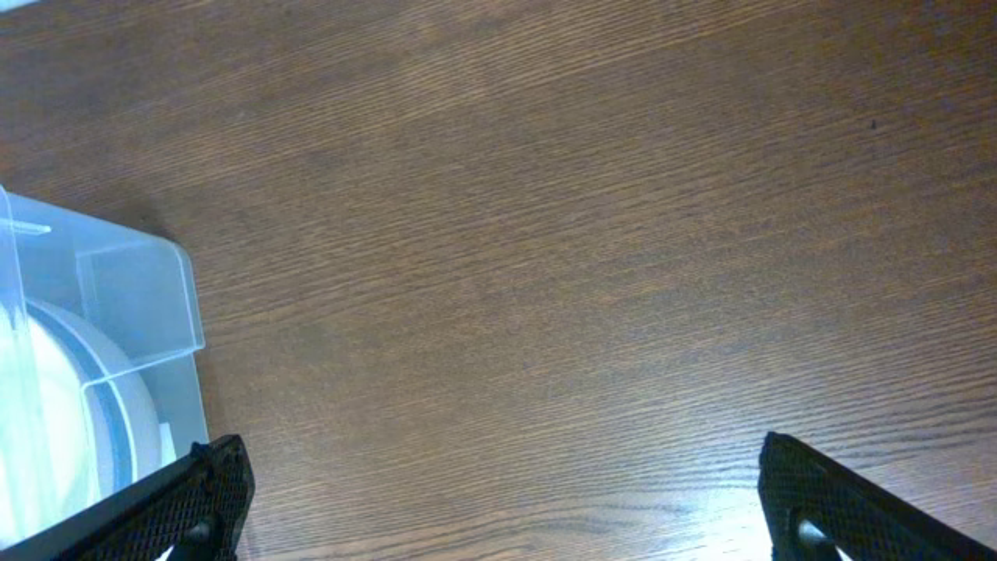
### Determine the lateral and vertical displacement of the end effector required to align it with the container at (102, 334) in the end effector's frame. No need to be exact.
Left: 24 cm / down: 8 cm.

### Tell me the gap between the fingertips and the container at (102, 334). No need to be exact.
31 cm.

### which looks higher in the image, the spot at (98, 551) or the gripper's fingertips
The gripper's fingertips.

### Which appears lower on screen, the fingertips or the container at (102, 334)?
The fingertips.

